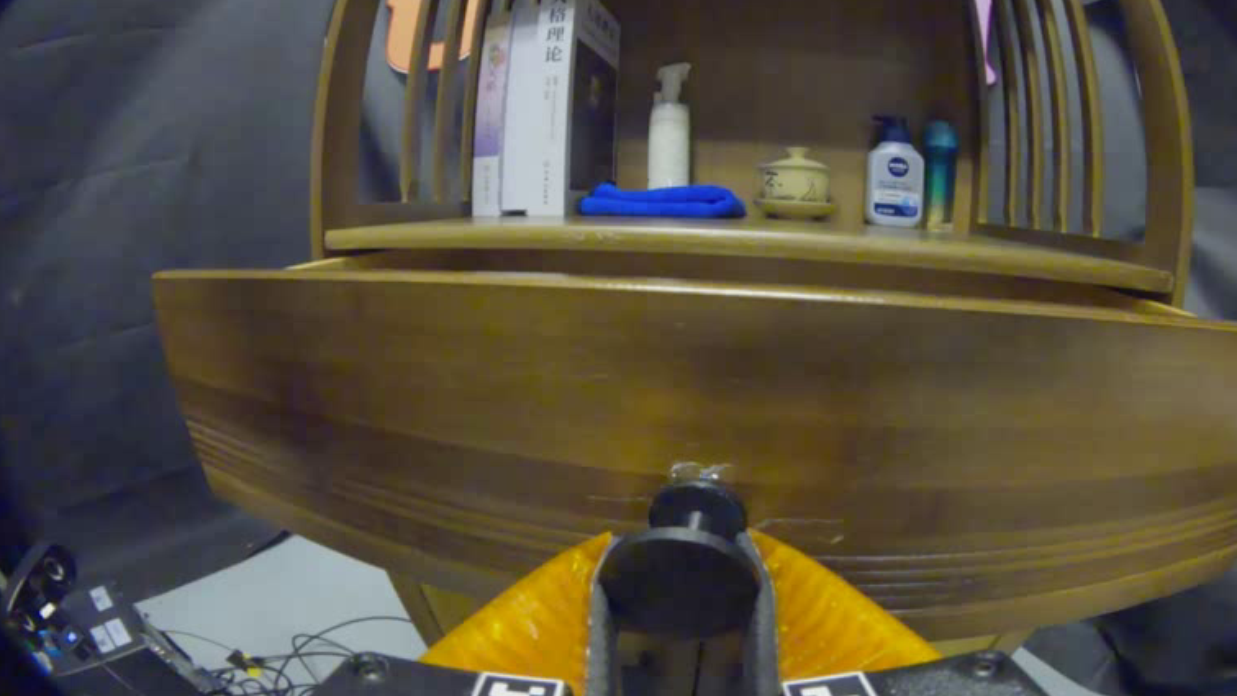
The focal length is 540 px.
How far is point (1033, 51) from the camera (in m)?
0.352
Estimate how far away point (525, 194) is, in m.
0.456
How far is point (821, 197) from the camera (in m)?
0.515
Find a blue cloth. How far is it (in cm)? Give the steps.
Position in the image: (706, 202)
Endpoints: (584, 199), (741, 202)
Size in the image = sqrt((741 - 584)**2 + (202 - 199)**2) = 157 px
Physical size ~ 14.0 cm
Distance from the camera = focal length * physical size / size in the image = 540 * 14.0 / 157 = 48.2 cm
